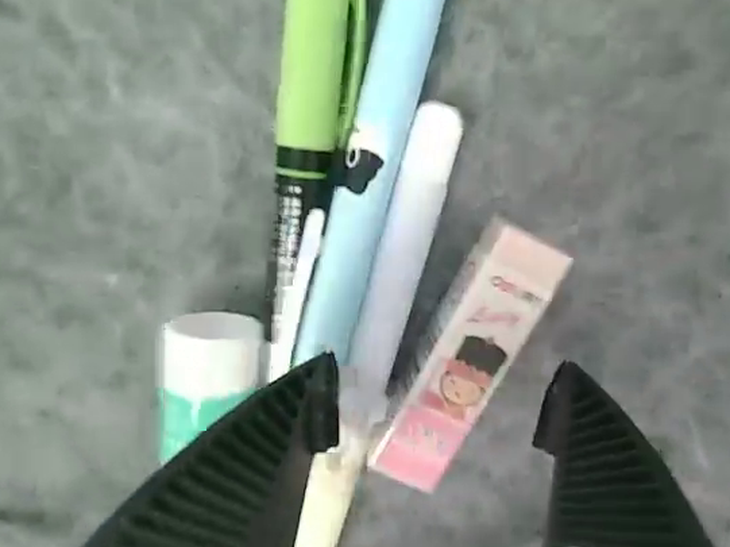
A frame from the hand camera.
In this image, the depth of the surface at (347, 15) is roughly 4.9in.
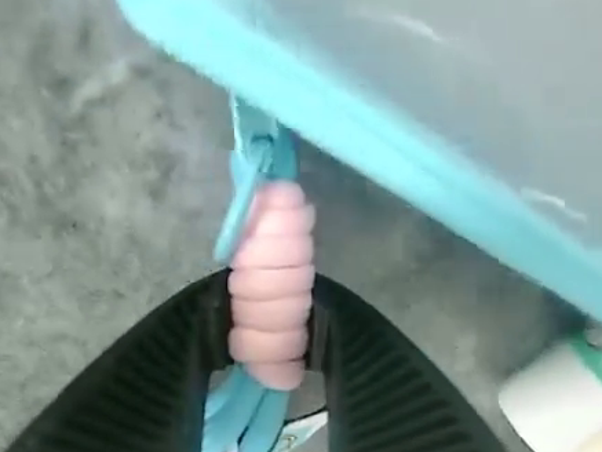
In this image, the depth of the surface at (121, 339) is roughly 4.1in.
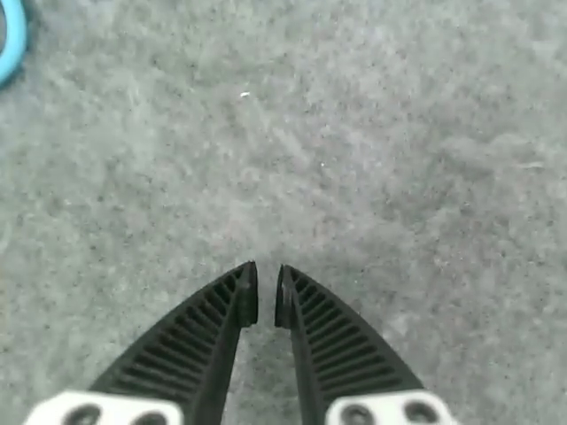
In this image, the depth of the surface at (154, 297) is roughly 5.2in.
